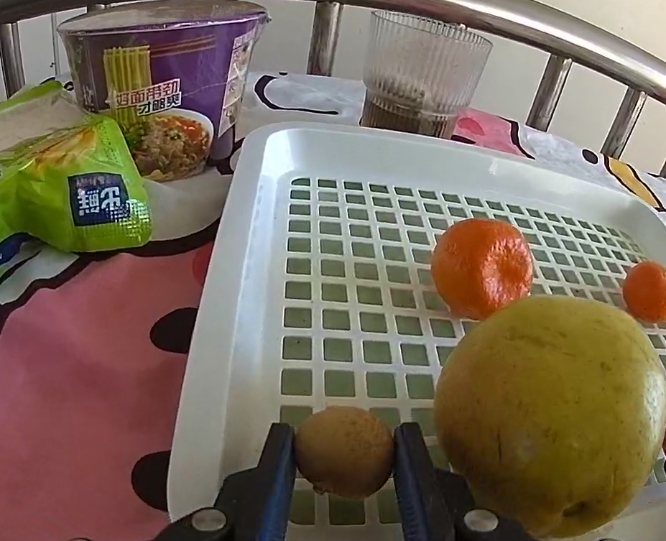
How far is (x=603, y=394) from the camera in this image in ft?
0.28

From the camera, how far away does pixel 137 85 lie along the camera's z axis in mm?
209

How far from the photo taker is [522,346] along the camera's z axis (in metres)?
0.10

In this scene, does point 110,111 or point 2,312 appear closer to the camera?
point 2,312

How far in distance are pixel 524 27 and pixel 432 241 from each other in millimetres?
367

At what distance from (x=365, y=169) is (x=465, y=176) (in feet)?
0.22

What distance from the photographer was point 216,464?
104mm

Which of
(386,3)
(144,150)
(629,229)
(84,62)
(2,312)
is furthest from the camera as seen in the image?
(386,3)

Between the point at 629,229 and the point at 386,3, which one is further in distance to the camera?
the point at 386,3

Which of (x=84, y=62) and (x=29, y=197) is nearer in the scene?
(x=29, y=197)

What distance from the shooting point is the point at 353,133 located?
0.877 ft

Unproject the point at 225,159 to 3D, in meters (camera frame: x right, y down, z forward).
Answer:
(-0.073, -0.076, 0.290)

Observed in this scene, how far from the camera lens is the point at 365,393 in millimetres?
156

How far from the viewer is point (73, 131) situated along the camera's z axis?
0.617 feet

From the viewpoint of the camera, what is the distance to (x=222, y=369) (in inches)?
4.98

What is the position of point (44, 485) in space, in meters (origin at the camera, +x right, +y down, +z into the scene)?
(-0.101, 0.070, 0.115)

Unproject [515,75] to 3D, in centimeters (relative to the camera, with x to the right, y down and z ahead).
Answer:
(65.5, -73.4, 141.3)

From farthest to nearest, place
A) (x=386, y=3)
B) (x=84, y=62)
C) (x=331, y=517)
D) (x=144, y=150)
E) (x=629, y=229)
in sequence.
(x=386, y=3)
(x=629, y=229)
(x=144, y=150)
(x=84, y=62)
(x=331, y=517)

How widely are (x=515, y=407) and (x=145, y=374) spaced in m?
0.13

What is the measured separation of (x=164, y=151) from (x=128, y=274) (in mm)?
93

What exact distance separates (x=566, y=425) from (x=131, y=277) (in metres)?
0.18

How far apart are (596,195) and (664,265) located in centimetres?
7.5

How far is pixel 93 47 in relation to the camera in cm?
19.1
